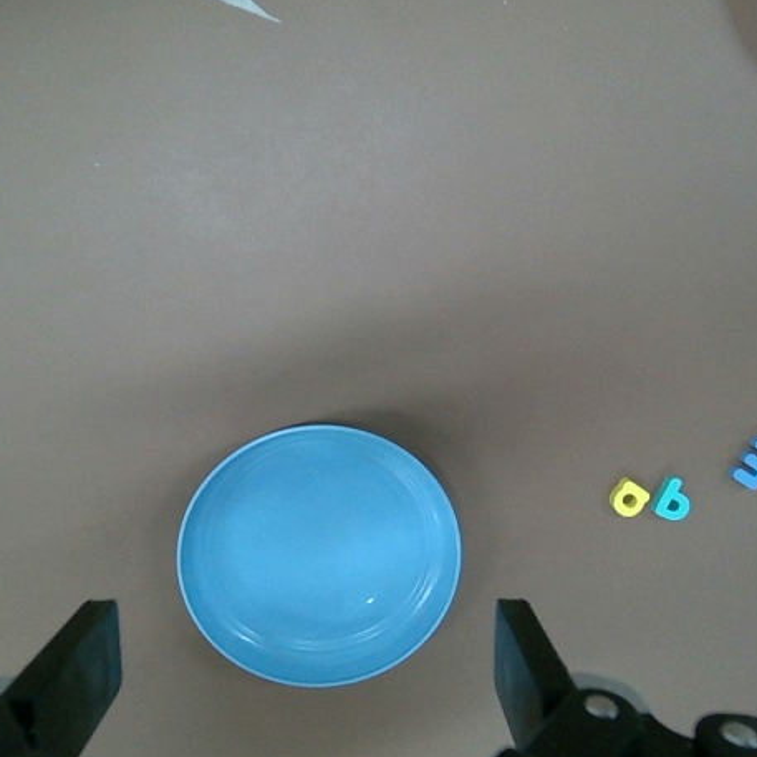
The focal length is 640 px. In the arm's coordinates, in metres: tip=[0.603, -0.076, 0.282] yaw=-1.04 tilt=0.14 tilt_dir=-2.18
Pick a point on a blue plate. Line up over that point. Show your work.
Blue plate: at (320, 550)
Where the gripper would land: (310, 373)
Gap right in the picture ≈ 0.002 m
Gap up in the picture ≈ -0.130 m
Picture right, in the arm's axes = (cos(yaw), sin(yaw)) = (cos(-1.04), sin(-1.04)) = (0.506, -0.862)
Picture up, in the arm's axes = (-sin(yaw), cos(yaw)) = (0.862, 0.506)
Move = gap right × picture right + gap up × picture up = 0.002 × (0.506, -0.862) + (-0.130) × (0.862, 0.506) = (-0.111, -0.068) m
New position = tip + move = (0.603, -0.076) + (-0.111, -0.068) = (0.492, -0.144) m
Length of the move = √((-0.111)² + (-0.068)²) = 0.130 m
Lined up already (within 0.02 m)? 0.130 ≥ 0.02, so no
